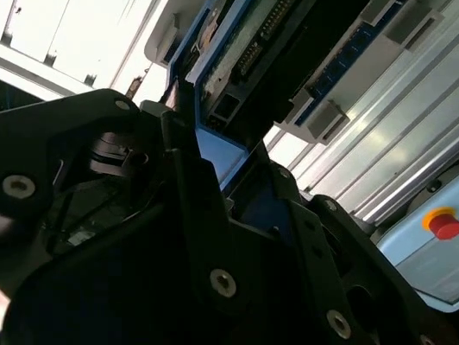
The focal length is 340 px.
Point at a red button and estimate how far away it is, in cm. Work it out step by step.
Pixel: (444, 226)
Edges: (435, 236), (454, 217)
Apparent span = sqrt((454 - 435)^2 + (236 - 217)^2) = 27 px
Physical span ≈ 2.7 cm
Depth = focal length * physical span / apparent span = 340 * 2.7 / 27 = 34.0 cm
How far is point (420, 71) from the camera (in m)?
0.334
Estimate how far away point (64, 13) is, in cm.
29.5
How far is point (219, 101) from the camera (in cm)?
13.0
